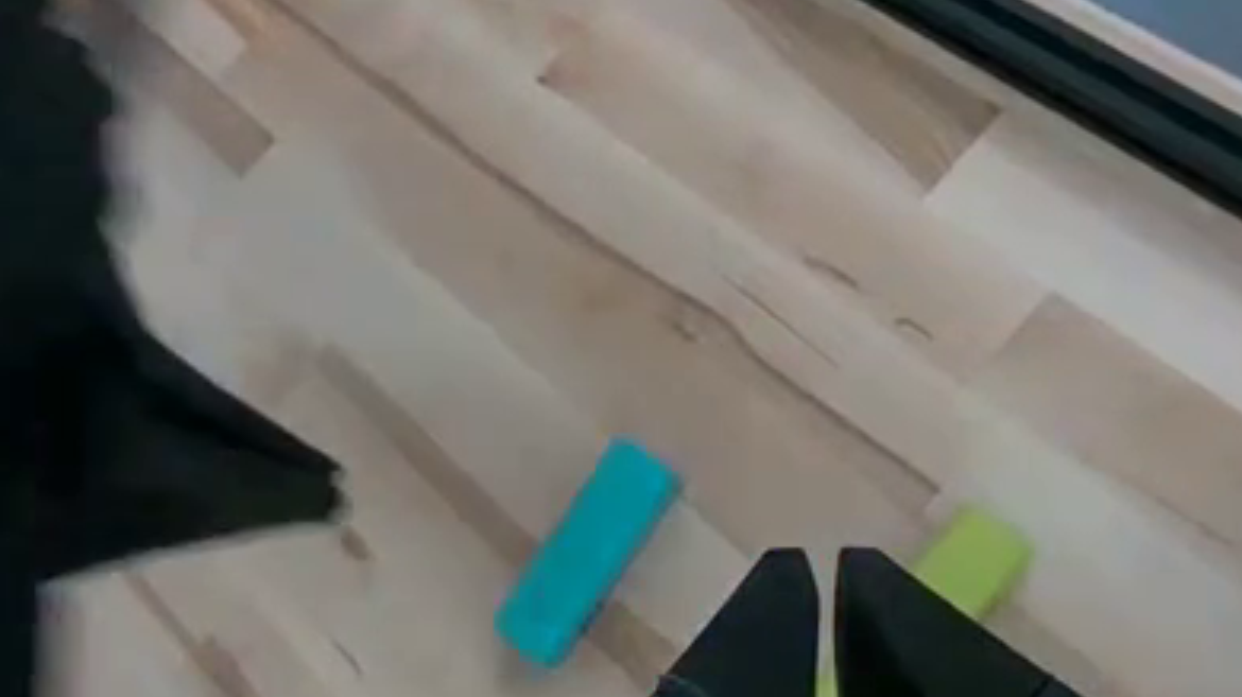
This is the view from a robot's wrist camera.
**Question:** Measuring how far the blue block seen at (574, 571) is from the yellow-green block seen at (972, 564), with the tape's end hooked on the blue block seen at (574, 571), which way does the tape run across the photo: left or right?
1. left 2. right
**Answer:** 2. right

**Question:** Where would the yellow-green block seen at (972, 564) land, top or bottom, once the image is given a quarter-turn counterclockwise?
1. top 2. bottom
**Answer:** 1. top

